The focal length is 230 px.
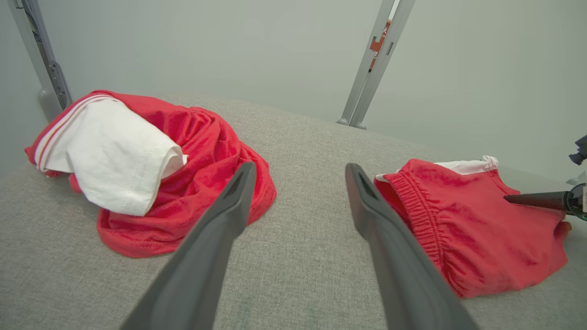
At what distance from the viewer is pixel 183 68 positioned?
0.709 metres

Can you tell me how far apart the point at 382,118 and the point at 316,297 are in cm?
69.4

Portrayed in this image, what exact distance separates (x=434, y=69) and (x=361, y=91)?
21.8cm

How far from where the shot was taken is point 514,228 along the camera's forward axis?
22.4cm

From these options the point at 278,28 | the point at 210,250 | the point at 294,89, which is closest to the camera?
the point at 210,250

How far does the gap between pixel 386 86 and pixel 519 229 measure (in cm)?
56.3

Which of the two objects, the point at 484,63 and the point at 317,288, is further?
the point at 484,63

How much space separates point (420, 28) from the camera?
60.1 cm

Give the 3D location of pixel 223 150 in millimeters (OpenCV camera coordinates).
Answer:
(-71, -7, 230)

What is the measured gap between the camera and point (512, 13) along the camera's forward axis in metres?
0.557

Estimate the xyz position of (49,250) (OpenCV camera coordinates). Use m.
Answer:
(-0.192, 0.074, 0.166)

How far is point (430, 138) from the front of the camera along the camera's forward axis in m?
0.787

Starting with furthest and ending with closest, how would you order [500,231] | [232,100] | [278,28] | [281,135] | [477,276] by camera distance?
[278,28], [232,100], [281,135], [500,231], [477,276]

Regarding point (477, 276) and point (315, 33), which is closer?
point (477, 276)

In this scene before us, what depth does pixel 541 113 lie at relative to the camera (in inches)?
27.53

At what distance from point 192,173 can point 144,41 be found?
27.28 inches

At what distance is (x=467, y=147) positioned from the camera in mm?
794

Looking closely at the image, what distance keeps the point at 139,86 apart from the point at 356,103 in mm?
733

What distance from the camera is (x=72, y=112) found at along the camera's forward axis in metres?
0.182

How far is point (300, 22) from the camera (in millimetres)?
617

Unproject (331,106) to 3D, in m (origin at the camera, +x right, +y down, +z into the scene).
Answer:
(0.131, -0.172, 0.753)

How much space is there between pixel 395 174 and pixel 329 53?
548mm

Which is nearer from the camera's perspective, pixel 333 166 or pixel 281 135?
pixel 333 166
